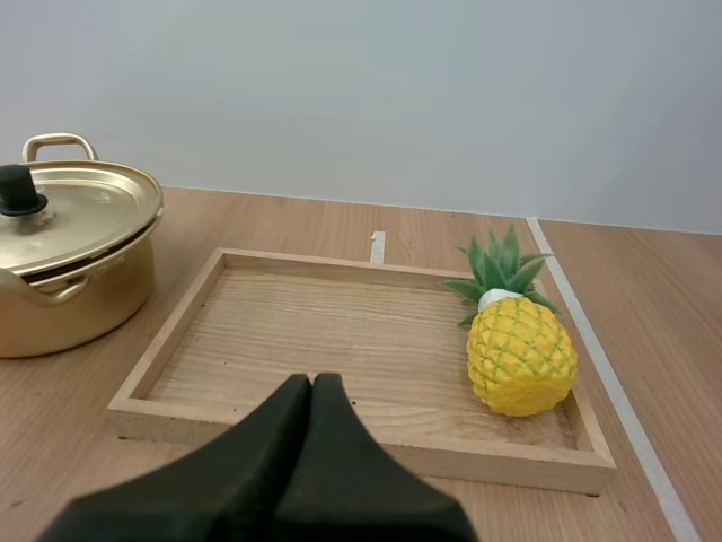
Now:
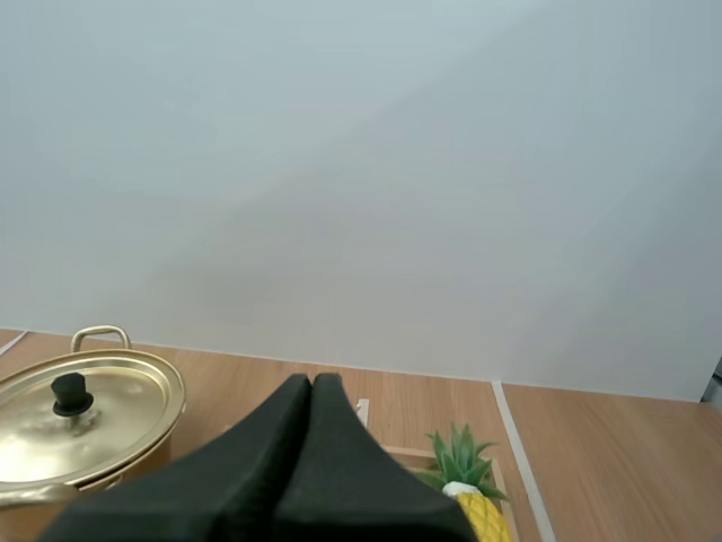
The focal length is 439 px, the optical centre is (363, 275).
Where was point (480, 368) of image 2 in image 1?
[513, 201]
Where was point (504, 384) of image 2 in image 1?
[541, 220]
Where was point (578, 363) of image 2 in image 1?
[630, 192]
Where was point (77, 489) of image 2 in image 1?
[26, 283]
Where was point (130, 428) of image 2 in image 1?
[94, 229]
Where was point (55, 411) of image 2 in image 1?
[1, 211]
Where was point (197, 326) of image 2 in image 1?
[184, 157]
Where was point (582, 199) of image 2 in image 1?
out of view
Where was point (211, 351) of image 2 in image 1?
[202, 189]
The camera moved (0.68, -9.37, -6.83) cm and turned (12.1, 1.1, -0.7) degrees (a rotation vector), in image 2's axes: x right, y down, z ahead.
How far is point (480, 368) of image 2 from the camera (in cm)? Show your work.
Match in image 1: (513, 201)
Lens distortion: small
Without the rotation = (513, 201) rotated by (-12.1, -1.1, 0.7) degrees = (502, 296)
Disparity in y = 296 - 368 = -72 px
Pixels from centre = 296 - 275 = 21 px
Depth = (focal length * move down - pixels from centre * move ahead) / disparity = (439 * (-9.37) - 21 * (-6.83)) / (-72) = (-4113.43 - (-143.43)) / (-72) = -3970 / (-72) = 55.1 cm
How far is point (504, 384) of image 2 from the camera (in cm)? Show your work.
Match in image 1: (541, 220)
Lens distortion: small
Without the rotation = (541, 220) rotated by (-12.1, -1.1, 0.7) degrees = (531, 315)
Disparity in y = 315 - 384 = -69 px
Pixels from centre = 315 - 275 = 40 px
Depth = (focal length * move down - pixels from centre * move ahead) / disparity = (439 * (-9.37) - 40 * (-6.83)) / (-69) = (-4113.43 - (-273.2)) / (-69) = -3840.23 / (-69) = 55.7 cm
